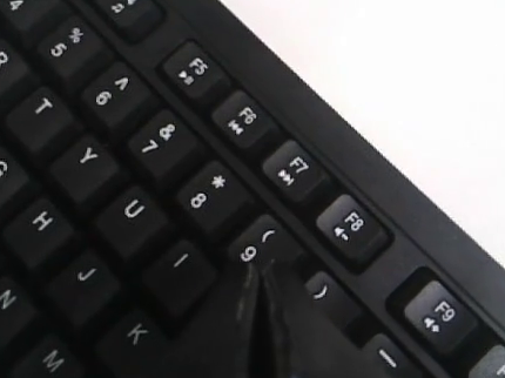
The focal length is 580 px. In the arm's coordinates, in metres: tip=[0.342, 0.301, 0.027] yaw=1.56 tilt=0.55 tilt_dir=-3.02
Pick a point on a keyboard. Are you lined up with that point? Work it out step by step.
Keyboard: pixel (94, 142)
Where the gripper would land: (262, 328)
Error right in the image ~ -0.044 m
Error up in the image ~ 0.046 m
Image right, in the arm's axes = (cos(yaw), sin(yaw)) = (cos(1.56), sin(1.56)) = (0.011, 1.000)
Image up, in the arm's axes = (-sin(yaw), cos(yaw)) = (-1.000, 0.011)
Move = error right * image right + error up * image up = -0.044 * (0.011, 1.000) + 0.046 * (-1.000, 0.011) = (-0.046, -0.043) m
New position = tip + move = (0.342, 0.301) + (-0.046, -0.043) = (0.296, 0.258) m
Length of the move = sqrt((-0.046)**2 + (-0.043)**2) = 0.063 m
Lined up (within 0.02 m)? 0.063 >= 0.02, so no
